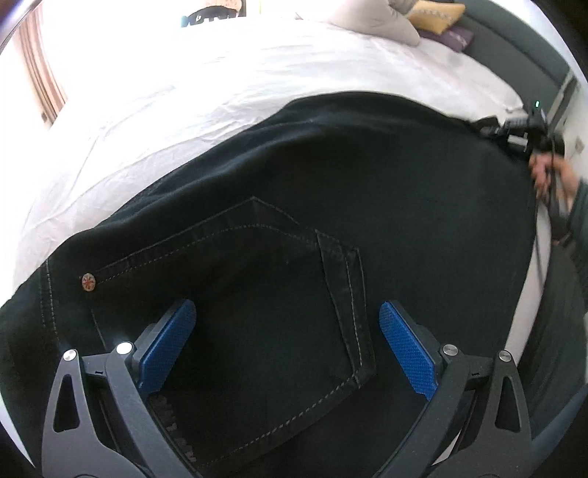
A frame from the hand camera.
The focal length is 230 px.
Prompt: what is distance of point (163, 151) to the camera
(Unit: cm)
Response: 22.3 centimeters

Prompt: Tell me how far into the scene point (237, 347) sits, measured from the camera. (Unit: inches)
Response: 4.7 inches

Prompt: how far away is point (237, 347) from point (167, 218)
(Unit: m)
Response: 0.088 meters

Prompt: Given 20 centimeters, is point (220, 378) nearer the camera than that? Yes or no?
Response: Yes

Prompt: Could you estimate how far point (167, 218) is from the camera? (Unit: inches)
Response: 5.0 inches

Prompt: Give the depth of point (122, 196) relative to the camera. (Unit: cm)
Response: 18.9 centimeters

